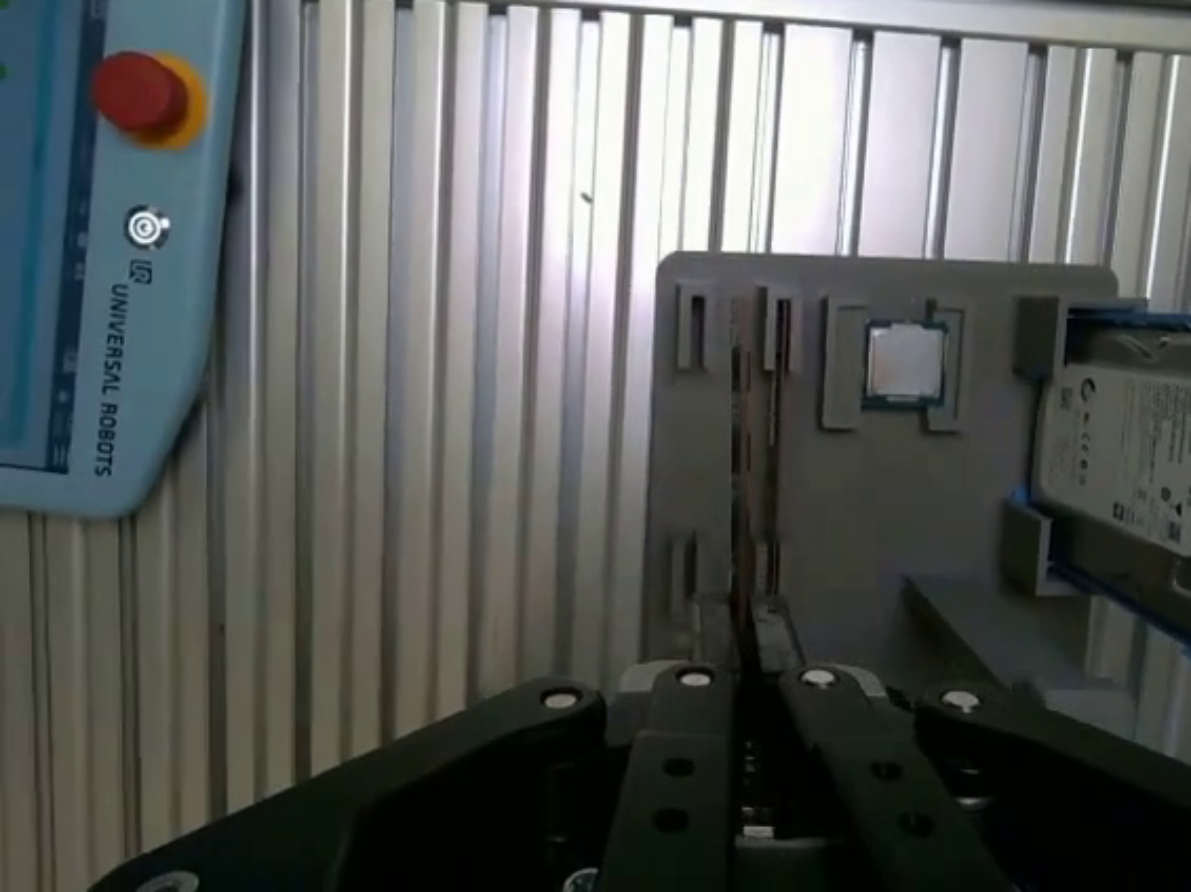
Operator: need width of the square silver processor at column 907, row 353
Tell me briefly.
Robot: Just about 33 millimeters.
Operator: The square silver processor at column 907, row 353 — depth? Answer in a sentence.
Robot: I'd say 355 millimeters.
